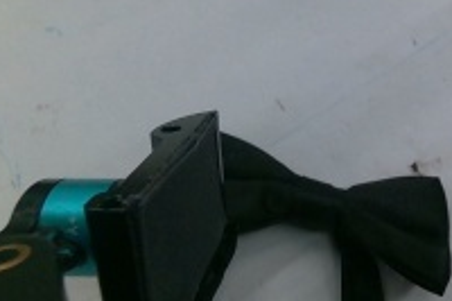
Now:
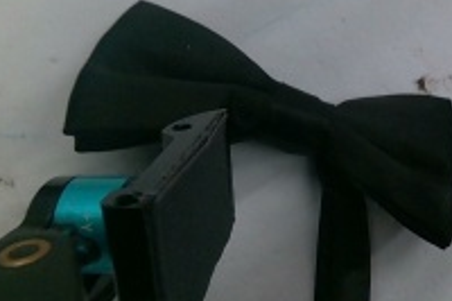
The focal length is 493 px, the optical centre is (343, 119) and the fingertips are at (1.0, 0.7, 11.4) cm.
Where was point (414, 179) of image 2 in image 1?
[413, 241]
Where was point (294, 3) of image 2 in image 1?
[308, 115]
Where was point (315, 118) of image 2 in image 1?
[330, 201]
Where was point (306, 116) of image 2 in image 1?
[323, 200]
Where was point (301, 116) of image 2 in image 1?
[319, 200]
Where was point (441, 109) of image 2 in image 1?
[432, 185]
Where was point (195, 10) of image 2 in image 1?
[233, 126]
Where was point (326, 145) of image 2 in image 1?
[340, 221]
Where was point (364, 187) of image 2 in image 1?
[376, 252]
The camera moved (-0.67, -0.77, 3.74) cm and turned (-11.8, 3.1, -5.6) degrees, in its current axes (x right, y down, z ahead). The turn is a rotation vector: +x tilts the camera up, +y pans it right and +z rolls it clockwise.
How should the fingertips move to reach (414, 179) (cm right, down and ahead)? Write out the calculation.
In image 1: (413, 241)
Lens distortion: small
Without the rotation = (413, 241) rotated by (11.8, -3.1, 5.6) degrees = (377, 142)
Shift in x = 377 − 414 = -37 px
Pixels from centre = 377 − 343 = 34 px
Depth = (focal length × move right − pixels from centre × move ahead) / shift = (493 × (-0.67) − 34 × 3.74) / (-37) = (-330.31 − 127.16) / (-37) = -457.47 / (-37) = 12.4 cm
Right of the camera = (x − centre x) × depth / focal length = (414 − 343) × 12.4 / 493 = 1.8 cm
Down from the camera = (y − centre y) × depth / focal length = (179 − 119) × 12.4 / 493 = 1.5 cm
From the fingertips = (right, down, depth) − fingertips = (1.8, 1.5, 12.4) − (1.0, 0.7, 11.4) = (0.8, 0.8, 1.0) cm
Is that point where the fingertips would close? maybe
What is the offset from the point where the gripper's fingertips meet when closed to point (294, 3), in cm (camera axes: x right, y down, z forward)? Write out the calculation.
In image 1: (308, 115)
Lens distortion: small
Without the rotation = (308, 115) rotated by (11.8, -3.1, 5.6) degrees = (285, 7)
Shift in x = 285 − 294 = -9 px, too small to triangulate
Estimated depth ≈ 14.7 cm
Right of the camera = (x − centre x) × depth / focal length = (294 − 343) × 14.7 / 493 = -1.5 cm
Down from the camera = (y − centre y) × depth / focal length = (3 − 119) × 14.7 / 493 = -3.5 cm
From the fingertips = (right, down, depth) − fingertips = (-1.5, -3.5, 14.7) − (1.0, 0.7, 11.4) = (-2.5, -4.2, 3.3) cm
Is that point where the fingertips would close? no
